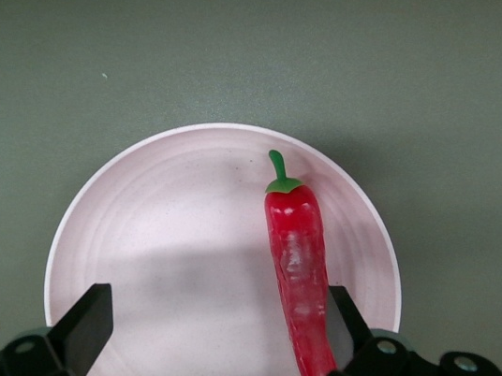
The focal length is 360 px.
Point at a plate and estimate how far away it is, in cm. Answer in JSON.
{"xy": [164, 225], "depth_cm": 22.1}
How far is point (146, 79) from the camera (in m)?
0.224
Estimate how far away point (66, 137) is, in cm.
22.6
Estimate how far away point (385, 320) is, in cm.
20.1
